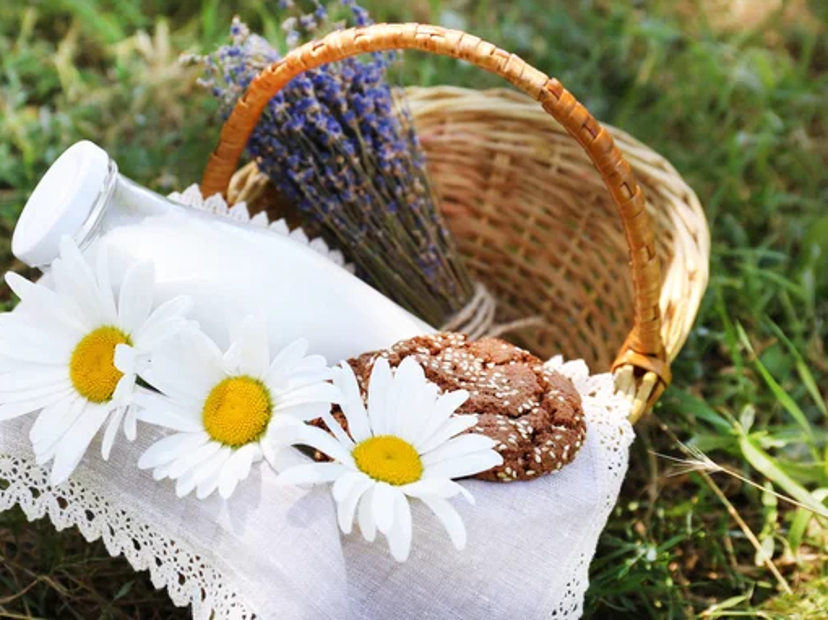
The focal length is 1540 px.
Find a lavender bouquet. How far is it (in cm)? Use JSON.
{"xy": [349, 159], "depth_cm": 69.0}
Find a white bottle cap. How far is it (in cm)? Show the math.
Pixel: (60, 203)
Edges: (23, 262), (98, 146)
Size in pixels = √((98 − 23)² + (262 − 146)²) = 138 px
Real size ≈ 5.3 cm
Depth = focal length × real size / size in pixels = 1540 × 5.3 / 138 = 59.1 cm
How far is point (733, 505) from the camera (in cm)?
71.6
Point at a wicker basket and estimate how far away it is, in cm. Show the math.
Pixel: (534, 205)
Edges: (296, 49), (695, 312)
Size in pixels = √((695 − 296)² + (312 − 49)²) = 478 px
Real size ≈ 23.3 cm
Depth = focal length × real size / size in pixels = 1540 × 23.3 / 478 = 75.1 cm
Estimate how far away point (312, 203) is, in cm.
70.6
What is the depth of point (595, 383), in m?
0.637
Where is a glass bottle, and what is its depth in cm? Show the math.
Pixel: (208, 258)
Edges: (33, 193), (426, 333)
Size in pixels = √((426 − 33)² + (333 − 193)²) = 417 px
Real size ≈ 16.5 cm
Depth = focal length × real size / size in pixels = 1540 × 16.5 / 417 = 60.9 cm
